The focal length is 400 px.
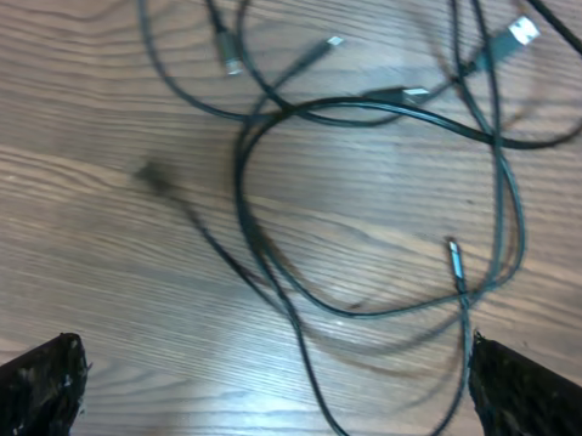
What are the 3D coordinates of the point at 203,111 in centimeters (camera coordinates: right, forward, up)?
(-6.2, 27.6, 7.5)

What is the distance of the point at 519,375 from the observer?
0.254ft

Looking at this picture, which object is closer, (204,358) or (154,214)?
(154,214)

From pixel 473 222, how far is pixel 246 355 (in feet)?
0.668

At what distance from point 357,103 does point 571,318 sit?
0.772ft

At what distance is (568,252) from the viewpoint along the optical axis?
0.296 meters

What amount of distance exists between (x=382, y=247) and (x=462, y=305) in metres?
0.080

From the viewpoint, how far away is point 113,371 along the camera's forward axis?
0.326 m

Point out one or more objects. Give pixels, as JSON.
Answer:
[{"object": "crossed cables", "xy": [379, 114]}]

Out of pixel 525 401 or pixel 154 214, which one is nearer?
pixel 525 401

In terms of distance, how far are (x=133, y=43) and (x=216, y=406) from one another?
291 millimetres

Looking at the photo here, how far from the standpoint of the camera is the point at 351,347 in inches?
12.47

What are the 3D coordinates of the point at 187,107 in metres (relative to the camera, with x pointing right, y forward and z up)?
(-0.073, 0.276, 0.078)

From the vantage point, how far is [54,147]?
0.284m

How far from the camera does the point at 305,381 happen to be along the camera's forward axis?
12.77 inches

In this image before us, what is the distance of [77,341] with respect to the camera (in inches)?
3.58

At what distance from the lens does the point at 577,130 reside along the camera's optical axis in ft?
0.905
